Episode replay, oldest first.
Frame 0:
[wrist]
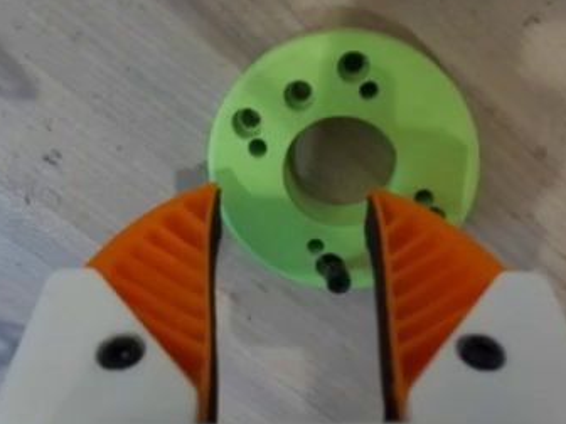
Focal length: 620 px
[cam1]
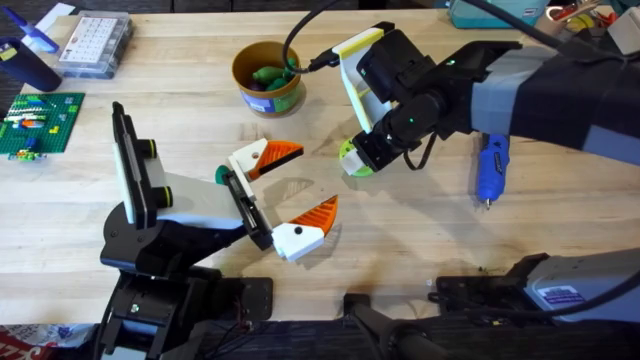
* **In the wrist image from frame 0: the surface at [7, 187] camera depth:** 9.5 inches
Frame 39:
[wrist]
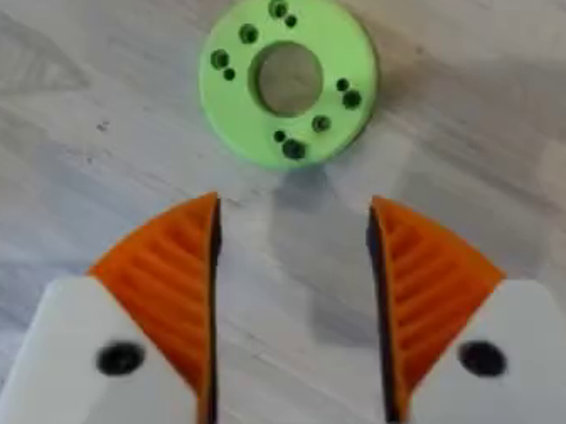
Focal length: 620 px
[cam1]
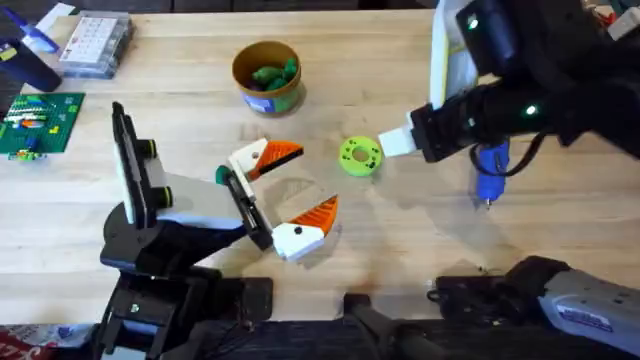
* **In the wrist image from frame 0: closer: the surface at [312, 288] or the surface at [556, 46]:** the surface at [556, 46]
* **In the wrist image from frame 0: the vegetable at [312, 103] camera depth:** 7.7 inches
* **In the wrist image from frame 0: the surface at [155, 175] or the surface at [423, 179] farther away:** the surface at [155, 175]
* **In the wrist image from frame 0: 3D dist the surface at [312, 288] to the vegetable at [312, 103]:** 3.2 inches
